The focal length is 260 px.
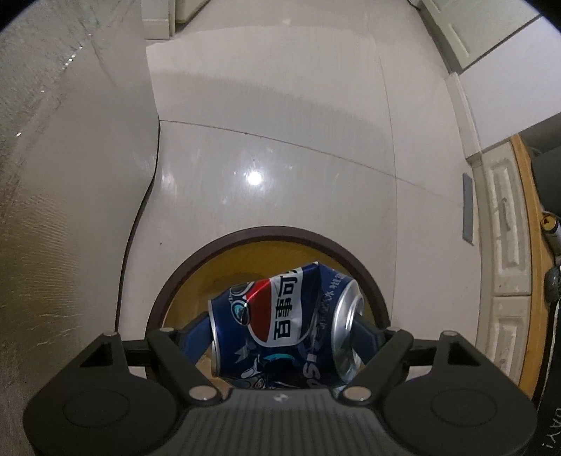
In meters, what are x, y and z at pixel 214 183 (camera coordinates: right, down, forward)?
(-0.130, -0.144, 0.490)

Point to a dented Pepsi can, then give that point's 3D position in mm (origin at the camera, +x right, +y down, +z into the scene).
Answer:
[280, 326], at (0, 36, 134)

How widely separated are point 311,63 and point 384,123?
0.274m

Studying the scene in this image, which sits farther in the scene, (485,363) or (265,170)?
(265,170)

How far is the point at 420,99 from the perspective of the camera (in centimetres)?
71.5

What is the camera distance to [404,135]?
2.137ft

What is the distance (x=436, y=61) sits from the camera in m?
0.824

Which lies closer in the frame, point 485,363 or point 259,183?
point 485,363

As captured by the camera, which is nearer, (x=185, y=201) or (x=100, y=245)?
(x=100, y=245)

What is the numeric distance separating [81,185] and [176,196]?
26.1 centimetres

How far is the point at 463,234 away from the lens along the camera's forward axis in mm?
672

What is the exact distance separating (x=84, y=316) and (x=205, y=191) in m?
0.318

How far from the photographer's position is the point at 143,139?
35.7cm

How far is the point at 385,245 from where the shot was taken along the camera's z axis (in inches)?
22.82

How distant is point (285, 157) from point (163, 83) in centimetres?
36.1

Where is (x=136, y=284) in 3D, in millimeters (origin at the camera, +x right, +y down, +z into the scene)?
(-265, 51, 431)

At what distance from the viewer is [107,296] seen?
1.145 ft

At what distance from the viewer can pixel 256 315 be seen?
132 mm
